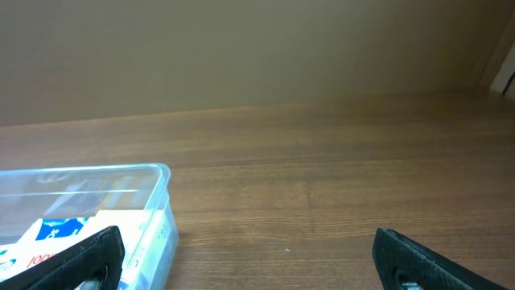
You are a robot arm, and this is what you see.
The gap from the gripper tips to the container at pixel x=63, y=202 is around 32.0 cm.
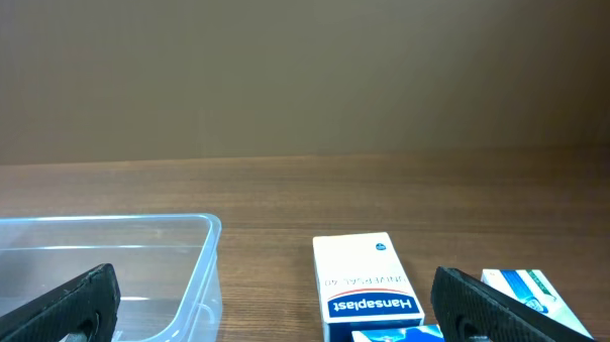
The gap from the gripper tips to the container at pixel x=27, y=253 is around 34.1 cm.
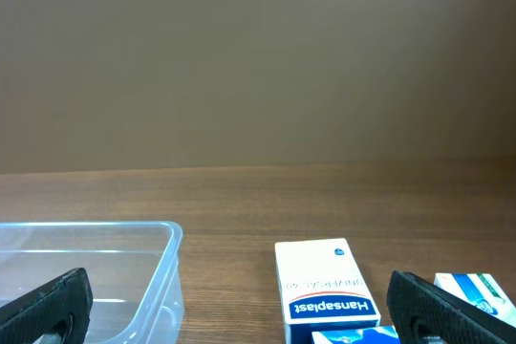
The gap from the gripper tips to the box at pixel x=328, y=302 is around 20.9 cm.
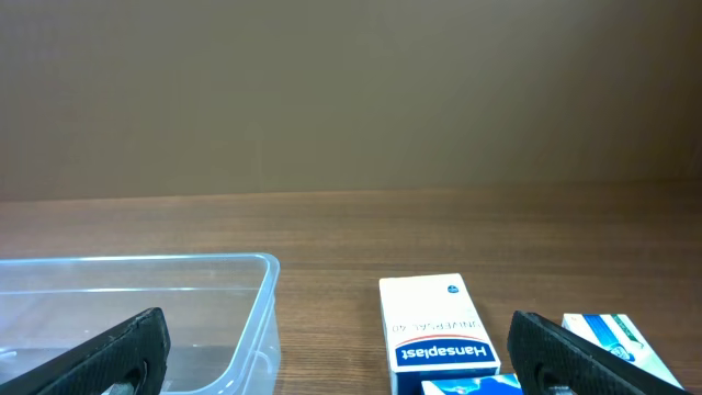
The gap from the gripper tips to the container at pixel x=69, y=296 is around 34.1 cm.
